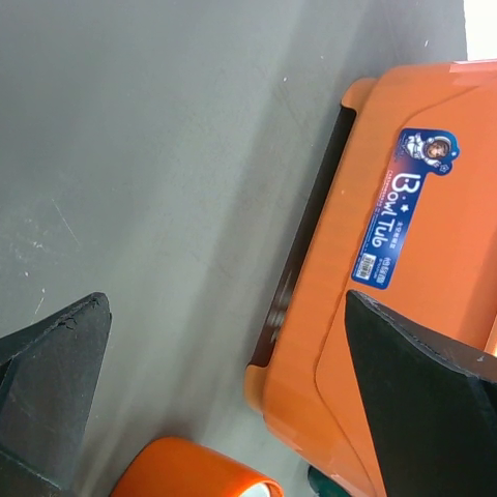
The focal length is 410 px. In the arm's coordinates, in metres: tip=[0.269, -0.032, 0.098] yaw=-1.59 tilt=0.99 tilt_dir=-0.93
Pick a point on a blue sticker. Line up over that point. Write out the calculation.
Blue sticker: pixel (422, 150)
Spot straight below the gripper: (94, 251)
Error right in the picture ≈ 0.212 m
Error up in the picture ≈ 0.038 m
Picture right, in the arm's axes = (cos(yaw), sin(yaw)) = (cos(-1.59), sin(-1.59)) = (-0.019, -1.000)
Picture up, in the arm's axes = (-sin(yaw), cos(yaw)) = (1.000, -0.019)
Move = error right · picture right + error up · picture up = 0.212 · (-0.019, -1.000) + 0.038 · (1.000, -0.019) = (0.034, -0.213) m
Target = tip + move = (0.269, -0.032) + (0.034, -0.213) = (0.303, -0.245) m
Length of the move = √(0.034² + (-0.213)²) = 0.216 m
Lined up before the move (within 0.02 m)? 0.216 ≥ 0.02, so no
